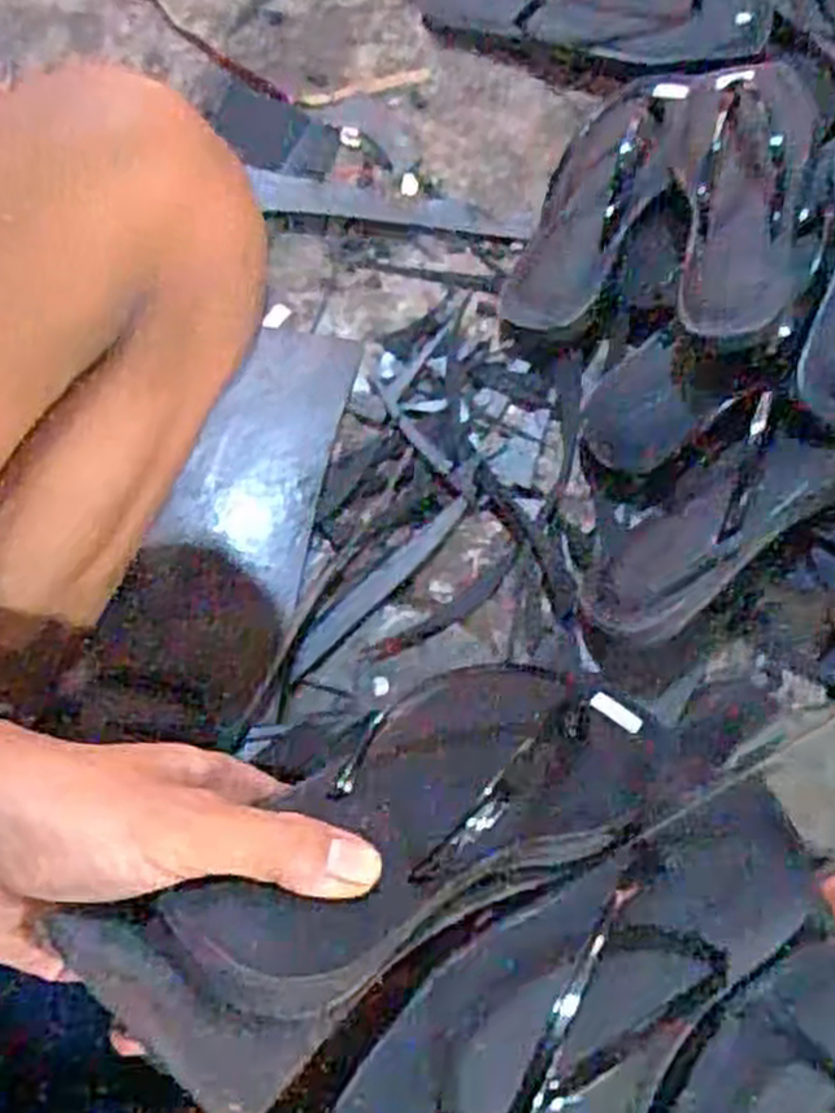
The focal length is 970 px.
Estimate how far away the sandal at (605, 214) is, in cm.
67.5
